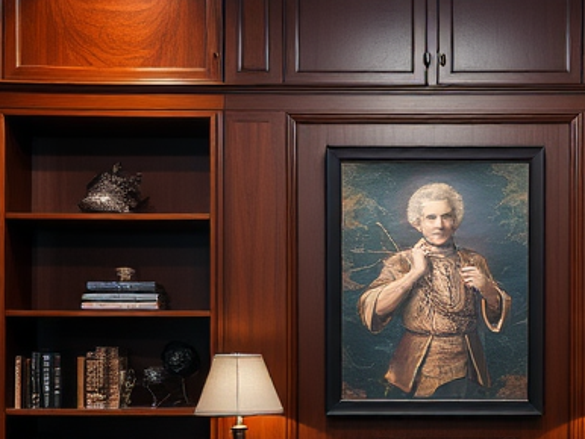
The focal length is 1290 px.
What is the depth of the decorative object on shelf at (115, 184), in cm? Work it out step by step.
Endpoints: (81, 196), (144, 196)
Real span ≈ 26.3 cm
Apparent span = 144 - 81 = 63 px
Depth = focal length * real span / apparent span = 1290 * 26.3 / 63 = 538.5 cm
